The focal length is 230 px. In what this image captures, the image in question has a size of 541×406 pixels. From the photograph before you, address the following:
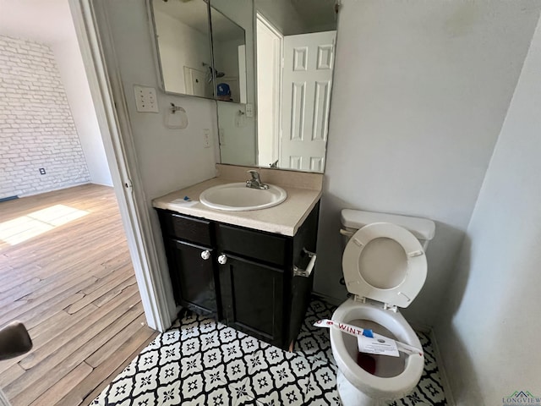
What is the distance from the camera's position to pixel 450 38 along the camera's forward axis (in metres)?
0.95

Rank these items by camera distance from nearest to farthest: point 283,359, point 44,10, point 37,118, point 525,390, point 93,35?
1. point 525,390
2. point 93,35
3. point 283,359
4. point 44,10
5. point 37,118

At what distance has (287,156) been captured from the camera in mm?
1417

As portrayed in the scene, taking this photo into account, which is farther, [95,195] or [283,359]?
[95,195]

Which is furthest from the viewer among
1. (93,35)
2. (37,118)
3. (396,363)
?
(37,118)

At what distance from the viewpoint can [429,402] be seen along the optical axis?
3.51ft

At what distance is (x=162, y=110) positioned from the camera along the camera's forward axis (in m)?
1.17

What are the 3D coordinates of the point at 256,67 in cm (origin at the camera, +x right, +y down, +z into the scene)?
(-9, -86, 143)

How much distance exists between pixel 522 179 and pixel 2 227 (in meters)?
4.44

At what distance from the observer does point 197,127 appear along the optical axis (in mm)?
1407

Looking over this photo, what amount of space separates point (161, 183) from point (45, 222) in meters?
2.76

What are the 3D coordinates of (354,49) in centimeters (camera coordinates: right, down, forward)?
(40, -74, 109)

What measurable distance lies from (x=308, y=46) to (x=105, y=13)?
35.6 inches

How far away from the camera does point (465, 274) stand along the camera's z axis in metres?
1.12

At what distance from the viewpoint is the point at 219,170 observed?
1.62 meters

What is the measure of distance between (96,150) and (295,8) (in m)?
4.43

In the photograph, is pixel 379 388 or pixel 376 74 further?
pixel 376 74

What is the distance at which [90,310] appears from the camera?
5.09 ft

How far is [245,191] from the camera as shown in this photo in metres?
1.40

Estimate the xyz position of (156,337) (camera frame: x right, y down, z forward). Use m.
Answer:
(-0.69, 0.81, 1.37)

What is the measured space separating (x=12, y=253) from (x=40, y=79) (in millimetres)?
3197

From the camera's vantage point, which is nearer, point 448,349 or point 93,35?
point 93,35

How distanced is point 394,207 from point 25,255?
10.3 feet
